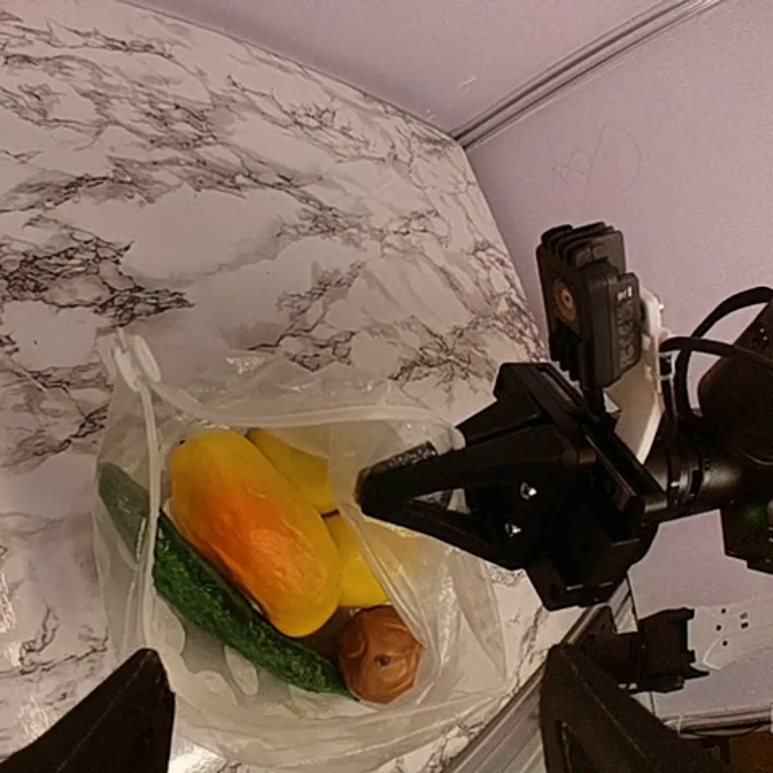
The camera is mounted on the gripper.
The image puts the bright green cucumber at [187, 580] at a depth of 229mm.
The bright green cucumber at [187, 580] is positioned to the gripper's left.
